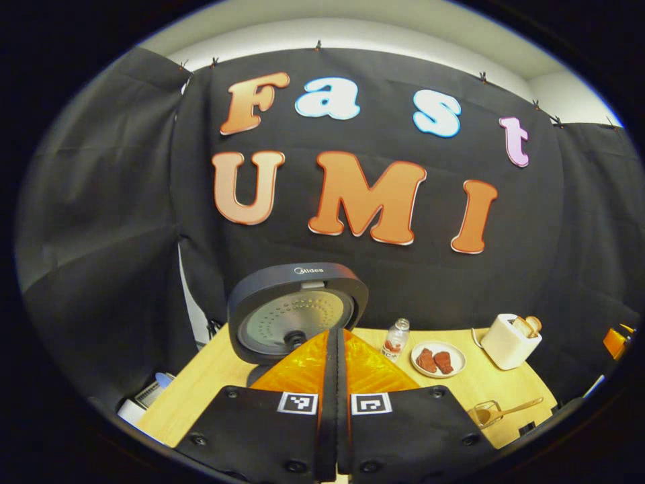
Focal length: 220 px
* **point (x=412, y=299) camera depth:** 29.3 inches.
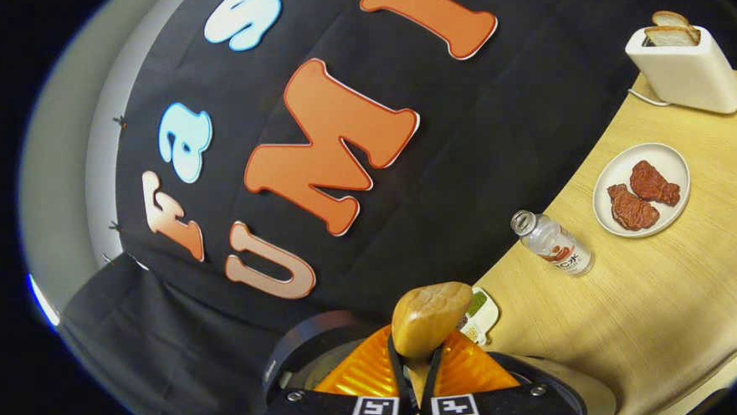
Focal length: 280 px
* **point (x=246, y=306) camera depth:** 34.5 inches.
